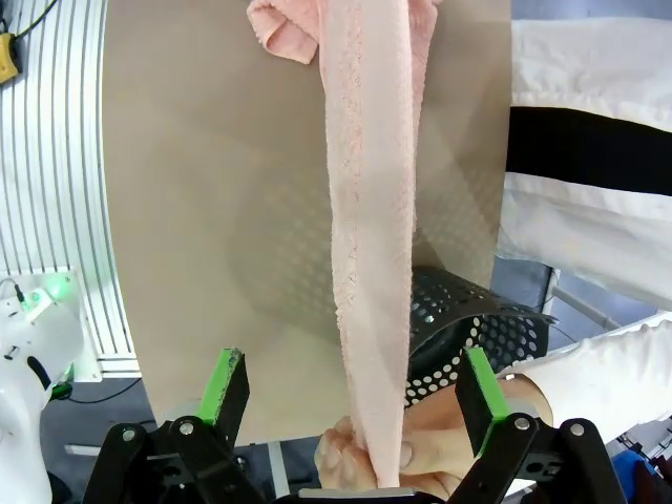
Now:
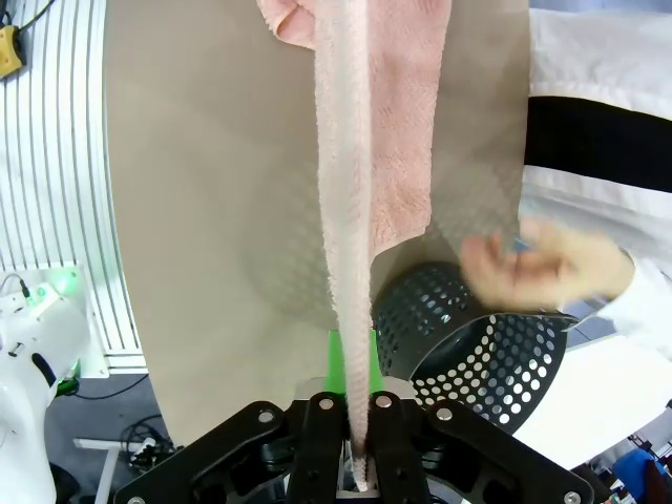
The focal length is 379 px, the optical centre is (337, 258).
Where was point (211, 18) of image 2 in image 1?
[204, 31]
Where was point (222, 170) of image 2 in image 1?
[213, 178]
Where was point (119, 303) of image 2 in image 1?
[111, 308]
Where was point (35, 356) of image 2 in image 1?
[30, 359]
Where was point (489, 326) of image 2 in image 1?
[473, 328]
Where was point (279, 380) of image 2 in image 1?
[269, 382]
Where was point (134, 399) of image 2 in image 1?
[127, 404]
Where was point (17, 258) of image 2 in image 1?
[11, 264]
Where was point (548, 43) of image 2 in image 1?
[530, 54]
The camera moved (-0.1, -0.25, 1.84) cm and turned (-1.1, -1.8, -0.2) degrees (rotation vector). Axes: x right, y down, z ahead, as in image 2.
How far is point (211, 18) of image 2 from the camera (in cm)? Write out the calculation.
Same point in image 1: (204, 31)
Lens distortion: too large to triangulate
Depth by eye: about 37.7 cm
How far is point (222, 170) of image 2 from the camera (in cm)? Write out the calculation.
Same point in image 1: (213, 178)
Lens distortion: small
With the camera's turn undone = (213, 178) rotated by (1.1, 1.8, 0.2) degrees = (226, 171)
Parallax in x = 226 - 222 = 4 px, too small to triangulate
Depth by eye: about 44.8 cm
